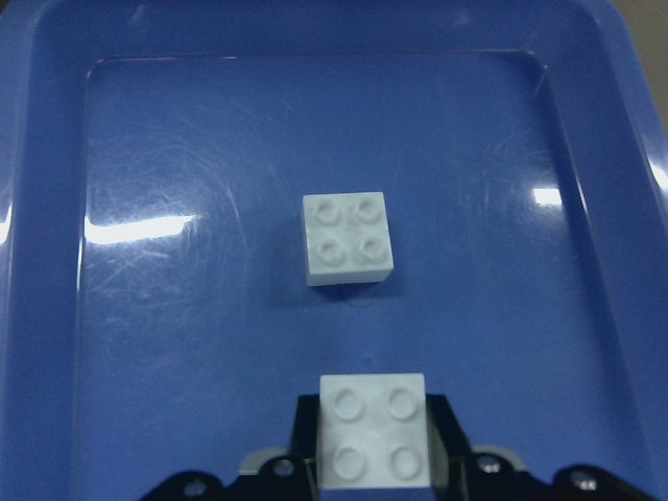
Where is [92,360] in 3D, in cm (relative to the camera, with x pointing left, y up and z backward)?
(9.2, -4.2, -17.8)

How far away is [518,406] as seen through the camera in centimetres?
19.0

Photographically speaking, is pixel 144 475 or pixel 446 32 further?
pixel 446 32

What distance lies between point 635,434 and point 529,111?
0.490ft

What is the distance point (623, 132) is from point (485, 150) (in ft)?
0.186

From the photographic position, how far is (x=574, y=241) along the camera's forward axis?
8.46 inches

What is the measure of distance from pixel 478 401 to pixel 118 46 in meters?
0.214

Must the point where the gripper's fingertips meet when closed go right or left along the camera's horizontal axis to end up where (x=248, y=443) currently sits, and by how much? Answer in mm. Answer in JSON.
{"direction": "left", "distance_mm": 44}

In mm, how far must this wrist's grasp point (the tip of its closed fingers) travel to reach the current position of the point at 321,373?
34

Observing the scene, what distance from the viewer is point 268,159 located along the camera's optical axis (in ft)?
0.692

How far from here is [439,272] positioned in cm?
20.4

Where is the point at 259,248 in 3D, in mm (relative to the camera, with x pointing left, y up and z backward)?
(33, -1, -198)

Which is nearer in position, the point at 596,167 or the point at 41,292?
the point at 41,292

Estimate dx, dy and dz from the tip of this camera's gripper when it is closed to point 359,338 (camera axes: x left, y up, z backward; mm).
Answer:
(3, 24, -32)

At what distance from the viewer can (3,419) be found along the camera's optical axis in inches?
5.60

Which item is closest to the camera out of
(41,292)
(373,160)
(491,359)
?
(41,292)

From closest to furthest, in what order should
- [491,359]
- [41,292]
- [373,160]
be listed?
[41,292] → [491,359] → [373,160]

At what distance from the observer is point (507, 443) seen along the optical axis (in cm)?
18.6

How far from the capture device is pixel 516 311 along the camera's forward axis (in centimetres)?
20.2

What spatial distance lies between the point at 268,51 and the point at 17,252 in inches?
5.33

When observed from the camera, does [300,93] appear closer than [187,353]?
No

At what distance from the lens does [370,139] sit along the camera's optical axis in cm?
21.9

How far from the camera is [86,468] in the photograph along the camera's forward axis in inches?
6.58

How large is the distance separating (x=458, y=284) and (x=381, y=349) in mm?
43

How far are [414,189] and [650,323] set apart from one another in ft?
0.363

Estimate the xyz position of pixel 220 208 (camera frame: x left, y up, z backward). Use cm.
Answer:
(5.0, 1.6, -20.2)

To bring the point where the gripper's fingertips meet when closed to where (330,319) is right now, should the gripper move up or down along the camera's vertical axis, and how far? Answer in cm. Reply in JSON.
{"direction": "up", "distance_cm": 3.1}
